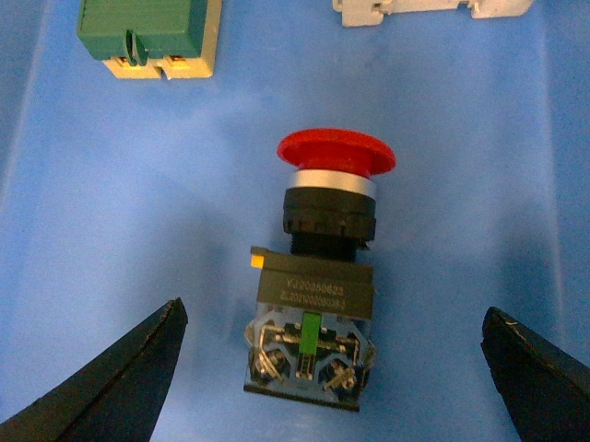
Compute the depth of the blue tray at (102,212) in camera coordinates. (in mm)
149 millimetres
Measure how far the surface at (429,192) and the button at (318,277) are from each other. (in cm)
6.0 centimetres
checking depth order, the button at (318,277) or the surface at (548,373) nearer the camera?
the surface at (548,373)
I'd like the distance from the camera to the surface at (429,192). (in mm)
135 millimetres
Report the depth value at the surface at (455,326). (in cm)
12.5 centimetres
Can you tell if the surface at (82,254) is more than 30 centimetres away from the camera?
no
